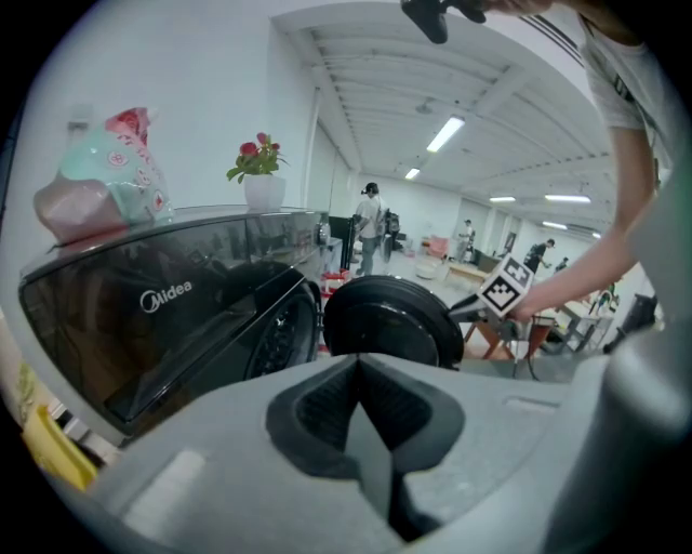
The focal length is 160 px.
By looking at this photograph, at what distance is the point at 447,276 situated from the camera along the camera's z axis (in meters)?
3.180

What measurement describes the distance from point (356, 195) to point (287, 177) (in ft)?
12.162

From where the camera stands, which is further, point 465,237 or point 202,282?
point 465,237

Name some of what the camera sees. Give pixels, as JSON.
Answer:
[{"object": "door", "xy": [384, 319]}]

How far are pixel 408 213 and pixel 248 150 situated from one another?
16.397ft

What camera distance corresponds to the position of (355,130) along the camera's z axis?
2533 millimetres

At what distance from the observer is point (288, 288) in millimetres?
282

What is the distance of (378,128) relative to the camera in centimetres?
231.9

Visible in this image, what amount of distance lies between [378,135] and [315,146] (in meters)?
1.499

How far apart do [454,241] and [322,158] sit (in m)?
4.231

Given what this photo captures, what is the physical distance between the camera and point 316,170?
2239 millimetres

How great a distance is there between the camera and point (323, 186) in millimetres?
2706

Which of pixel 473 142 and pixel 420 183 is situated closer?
pixel 473 142

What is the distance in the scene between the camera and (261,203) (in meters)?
0.285

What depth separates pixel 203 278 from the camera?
0.391 ft

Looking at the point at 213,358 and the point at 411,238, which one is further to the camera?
the point at 411,238

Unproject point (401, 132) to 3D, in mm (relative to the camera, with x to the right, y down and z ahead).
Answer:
(913, -2570, 2315)

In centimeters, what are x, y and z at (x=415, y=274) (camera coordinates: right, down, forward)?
(140.4, -0.7, 339.1)
